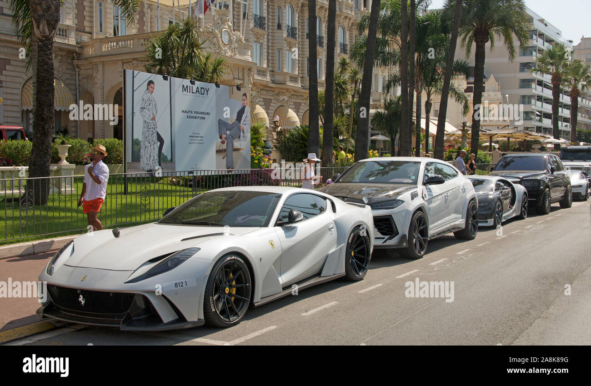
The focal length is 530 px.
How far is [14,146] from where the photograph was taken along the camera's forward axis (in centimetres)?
1827

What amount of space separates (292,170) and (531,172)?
304 inches

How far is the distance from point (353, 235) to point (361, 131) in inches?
534

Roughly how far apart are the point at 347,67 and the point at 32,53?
81.1 feet

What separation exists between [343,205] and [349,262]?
0.88 meters

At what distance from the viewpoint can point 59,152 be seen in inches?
610

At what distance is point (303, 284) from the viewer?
6.54 m

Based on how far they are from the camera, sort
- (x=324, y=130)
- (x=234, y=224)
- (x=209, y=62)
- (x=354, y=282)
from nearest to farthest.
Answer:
(x=234, y=224) < (x=354, y=282) < (x=324, y=130) < (x=209, y=62)

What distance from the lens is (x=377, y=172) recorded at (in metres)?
10.6

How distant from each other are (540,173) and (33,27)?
1483 cm

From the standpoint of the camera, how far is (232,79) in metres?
31.3

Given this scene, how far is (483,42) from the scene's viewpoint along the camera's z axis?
3108 cm

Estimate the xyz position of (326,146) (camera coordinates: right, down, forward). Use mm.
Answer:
(1170, -1785, 20141)

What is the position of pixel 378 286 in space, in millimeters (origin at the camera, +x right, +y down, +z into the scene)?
(1165, 1315, 7457)

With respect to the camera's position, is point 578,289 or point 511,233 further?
point 511,233

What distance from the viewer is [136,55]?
27391 millimetres

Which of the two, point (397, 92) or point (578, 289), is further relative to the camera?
point (397, 92)

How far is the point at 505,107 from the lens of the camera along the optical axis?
7881cm

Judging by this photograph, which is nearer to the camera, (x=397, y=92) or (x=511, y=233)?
(x=511, y=233)

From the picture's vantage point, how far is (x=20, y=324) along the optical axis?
5699 millimetres

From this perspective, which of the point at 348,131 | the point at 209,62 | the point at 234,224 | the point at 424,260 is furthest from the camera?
the point at 348,131

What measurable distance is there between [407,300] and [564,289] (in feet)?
7.67

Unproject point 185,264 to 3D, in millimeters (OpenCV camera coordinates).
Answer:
(-1059, 689, 5098)
